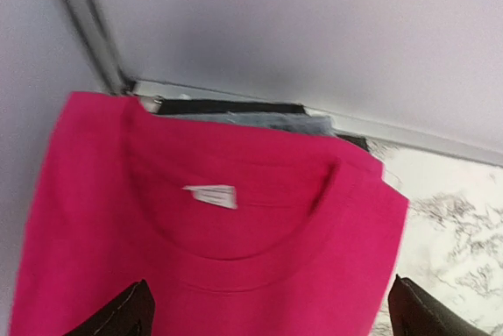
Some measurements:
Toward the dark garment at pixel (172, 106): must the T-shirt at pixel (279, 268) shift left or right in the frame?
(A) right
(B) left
B
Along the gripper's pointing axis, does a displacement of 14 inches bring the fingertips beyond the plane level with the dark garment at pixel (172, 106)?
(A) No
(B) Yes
B
